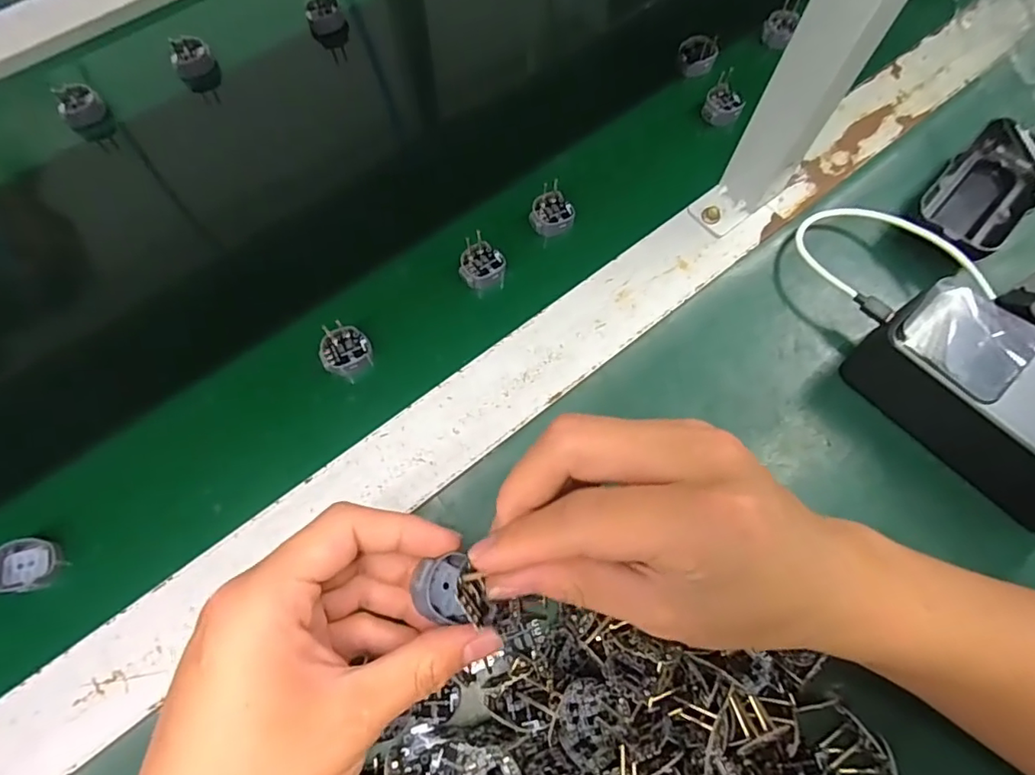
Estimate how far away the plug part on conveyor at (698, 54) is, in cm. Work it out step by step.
Edges: (698, 34), (698, 77)
Real size ≈ 3.2 cm
Size in the image = 77 - 34 = 43 px
Focal length ≈ 560 px
Distance from the camera = focal length · real size / size in the image = 560 · 3.2 / 43 = 41.7 cm
